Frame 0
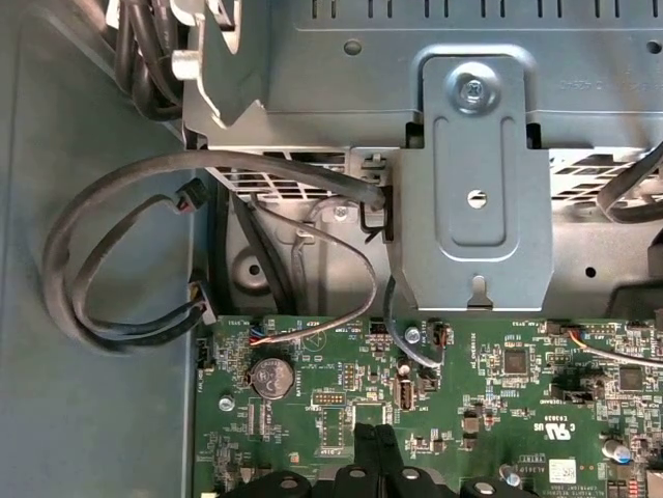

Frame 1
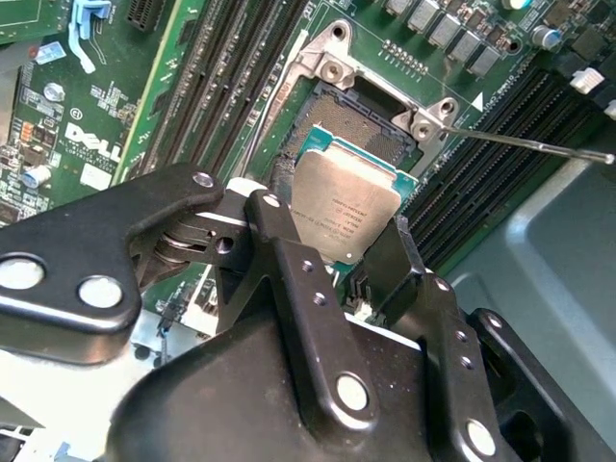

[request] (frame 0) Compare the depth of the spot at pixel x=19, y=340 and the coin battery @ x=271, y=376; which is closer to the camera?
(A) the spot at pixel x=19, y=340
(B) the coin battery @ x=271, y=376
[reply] (A)
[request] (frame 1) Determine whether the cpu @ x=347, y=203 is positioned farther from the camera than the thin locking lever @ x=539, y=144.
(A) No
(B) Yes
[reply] (B)
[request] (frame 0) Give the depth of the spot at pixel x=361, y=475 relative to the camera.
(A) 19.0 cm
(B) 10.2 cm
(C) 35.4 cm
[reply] (B)
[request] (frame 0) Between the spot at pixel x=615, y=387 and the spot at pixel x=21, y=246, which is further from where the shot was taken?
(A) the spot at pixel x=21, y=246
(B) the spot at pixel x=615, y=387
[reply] (B)
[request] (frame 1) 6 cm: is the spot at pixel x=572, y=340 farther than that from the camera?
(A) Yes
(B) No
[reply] (A)
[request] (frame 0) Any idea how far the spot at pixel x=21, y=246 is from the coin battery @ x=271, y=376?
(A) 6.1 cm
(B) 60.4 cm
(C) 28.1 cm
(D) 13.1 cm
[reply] (D)
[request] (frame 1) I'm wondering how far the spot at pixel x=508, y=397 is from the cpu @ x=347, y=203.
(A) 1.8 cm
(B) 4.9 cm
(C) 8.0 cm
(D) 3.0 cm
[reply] (C)
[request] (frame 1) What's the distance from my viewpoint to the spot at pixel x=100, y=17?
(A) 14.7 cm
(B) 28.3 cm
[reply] (A)
